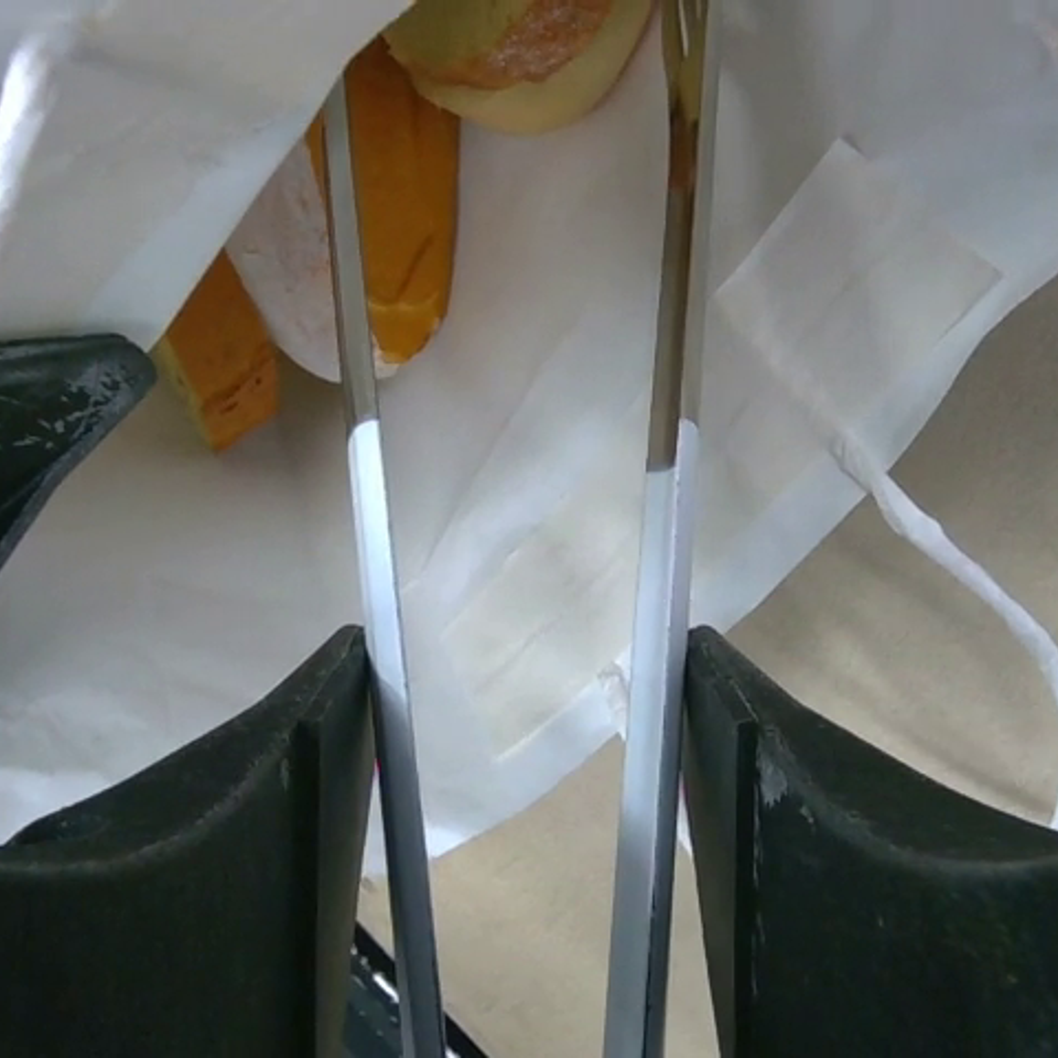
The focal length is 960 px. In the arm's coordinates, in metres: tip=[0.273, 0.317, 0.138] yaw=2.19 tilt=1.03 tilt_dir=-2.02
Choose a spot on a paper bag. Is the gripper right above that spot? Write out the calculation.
Paper bag: pixel (929, 166)
Where the gripper would land: (833, 586)
Error right in the picture ≈ 0.041 m
Error up in the picture ≈ 0.082 m
Picture right, in the arm's axes = (cos(yaw), sin(yaw)) = (cos(2.19), sin(2.19)) = (-0.580, 0.814)
Picture up, in the arm's axes = (-sin(yaw), cos(yaw)) = (-0.814, -0.580)
Move = error right × picture right + error up × picture up = 0.041 × (-0.580, 0.814) + 0.082 × (-0.814, -0.580) = (-0.091, -0.014) m
Goal = tip + move = (0.273, 0.317) + (-0.091, -0.014) = (0.182, 0.303) m
Length of the move = √((-0.091)² + (-0.014)²) = 0.092 m
Lined up (within 0.02 m)? 0.092 ≥ 0.02, so no
